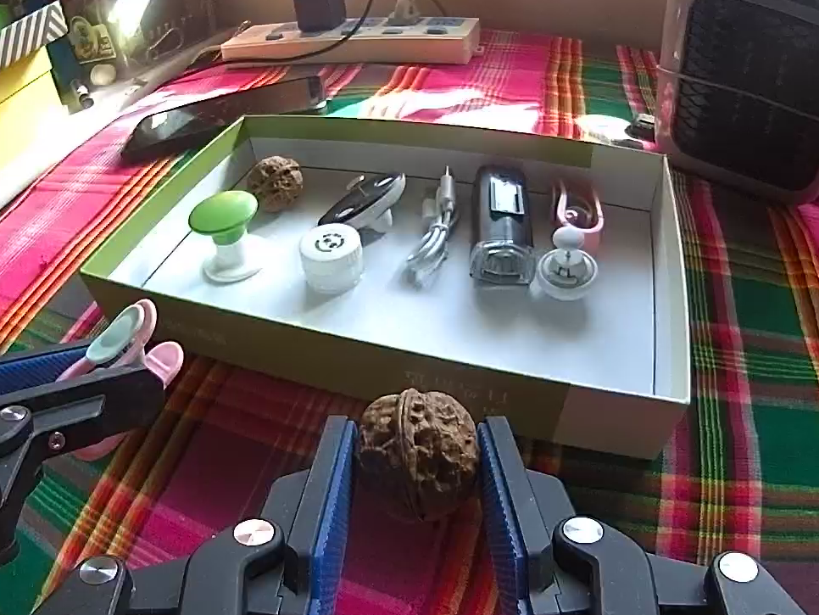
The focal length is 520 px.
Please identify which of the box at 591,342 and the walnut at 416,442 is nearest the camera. walnut
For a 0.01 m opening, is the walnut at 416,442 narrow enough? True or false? false
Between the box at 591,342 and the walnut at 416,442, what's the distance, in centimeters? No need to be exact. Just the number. 11
